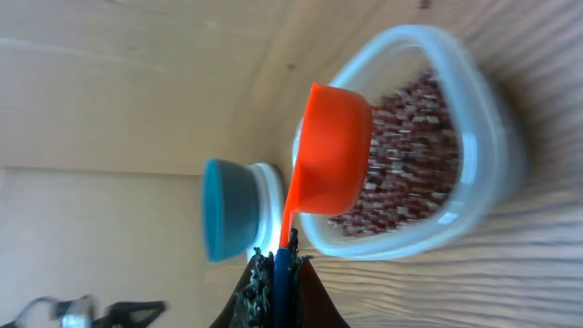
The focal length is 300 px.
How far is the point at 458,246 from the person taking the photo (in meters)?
0.202

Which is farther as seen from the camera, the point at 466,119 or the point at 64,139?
the point at 64,139

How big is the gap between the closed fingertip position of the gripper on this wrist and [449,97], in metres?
0.101

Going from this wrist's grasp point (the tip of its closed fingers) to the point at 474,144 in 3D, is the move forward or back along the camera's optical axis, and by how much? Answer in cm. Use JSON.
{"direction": "forward", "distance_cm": 2.5}

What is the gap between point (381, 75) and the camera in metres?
0.190

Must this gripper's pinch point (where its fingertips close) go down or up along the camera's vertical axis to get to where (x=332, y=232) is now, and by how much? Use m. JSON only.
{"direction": "down", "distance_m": 0.021}

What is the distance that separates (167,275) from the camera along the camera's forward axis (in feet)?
3.748

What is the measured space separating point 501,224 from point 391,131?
8.9 centimetres

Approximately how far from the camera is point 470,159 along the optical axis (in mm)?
121

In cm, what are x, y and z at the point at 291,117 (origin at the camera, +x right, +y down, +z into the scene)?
(0.4, -6.8, 45.4)

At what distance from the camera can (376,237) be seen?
0.580ft

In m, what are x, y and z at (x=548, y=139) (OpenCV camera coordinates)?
(0.141, -0.012, 0.158)

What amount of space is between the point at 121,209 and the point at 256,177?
2.930 ft

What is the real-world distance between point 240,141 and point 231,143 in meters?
0.072

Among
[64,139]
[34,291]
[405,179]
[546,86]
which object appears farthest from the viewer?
[34,291]

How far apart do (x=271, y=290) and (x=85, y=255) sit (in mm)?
1236

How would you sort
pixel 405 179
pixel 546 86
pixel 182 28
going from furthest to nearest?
pixel 182 28 > pixel 405 179 > pixel 546 86

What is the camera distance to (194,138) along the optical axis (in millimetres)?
905

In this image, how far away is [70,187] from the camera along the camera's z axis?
1.053 m

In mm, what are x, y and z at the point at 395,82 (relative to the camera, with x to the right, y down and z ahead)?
(70, -53, 194)

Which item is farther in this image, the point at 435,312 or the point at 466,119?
the point at 435,312

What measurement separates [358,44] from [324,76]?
6.8 cm

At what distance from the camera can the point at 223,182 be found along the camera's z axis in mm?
416

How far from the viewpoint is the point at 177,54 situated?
1.827 ft

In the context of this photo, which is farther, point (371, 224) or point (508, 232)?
point (371, 224)

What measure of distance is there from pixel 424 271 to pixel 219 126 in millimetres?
713

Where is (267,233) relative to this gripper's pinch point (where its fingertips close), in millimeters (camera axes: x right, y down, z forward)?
(-33, 73, 355)
